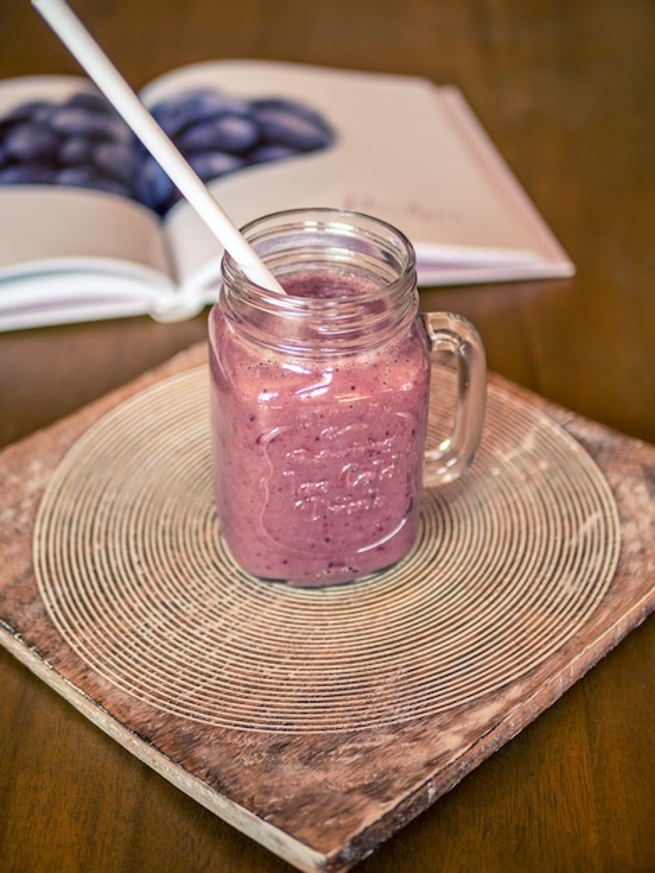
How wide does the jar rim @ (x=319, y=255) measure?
approx. 6.9 cm
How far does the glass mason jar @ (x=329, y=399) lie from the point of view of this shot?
approx. 61.0 cm
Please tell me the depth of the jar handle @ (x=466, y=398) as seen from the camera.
approx. 66.8 cm
